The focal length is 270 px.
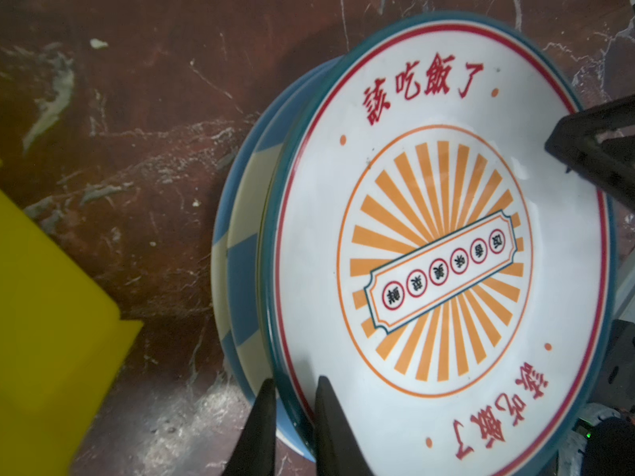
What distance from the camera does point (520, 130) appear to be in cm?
15.2

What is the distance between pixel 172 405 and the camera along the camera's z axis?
110 millimetres

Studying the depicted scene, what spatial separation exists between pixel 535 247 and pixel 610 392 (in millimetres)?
147

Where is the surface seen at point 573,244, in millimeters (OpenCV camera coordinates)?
(147, 4, 167)

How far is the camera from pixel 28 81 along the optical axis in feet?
0.293

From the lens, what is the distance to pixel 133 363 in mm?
104

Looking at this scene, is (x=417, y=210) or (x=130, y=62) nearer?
(x=130, y=62)

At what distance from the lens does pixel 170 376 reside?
110 mm

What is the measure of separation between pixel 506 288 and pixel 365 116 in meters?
0.126

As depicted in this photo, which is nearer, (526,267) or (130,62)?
(130,62)

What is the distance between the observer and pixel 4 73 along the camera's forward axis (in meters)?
0.087

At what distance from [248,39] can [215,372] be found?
143 millimetres

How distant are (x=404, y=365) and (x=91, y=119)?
17.1cm

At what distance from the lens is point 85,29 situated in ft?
0.315

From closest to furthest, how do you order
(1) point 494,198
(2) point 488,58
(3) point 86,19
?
(3) point 86,19
(2) point 488,58
(1) point 494,198

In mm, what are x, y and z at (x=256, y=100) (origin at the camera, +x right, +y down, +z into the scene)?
(-29, -60, 123)

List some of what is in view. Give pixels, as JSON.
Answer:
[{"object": "blue-white striped plate", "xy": [240, 255]}]

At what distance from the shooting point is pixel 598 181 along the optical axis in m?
0.119
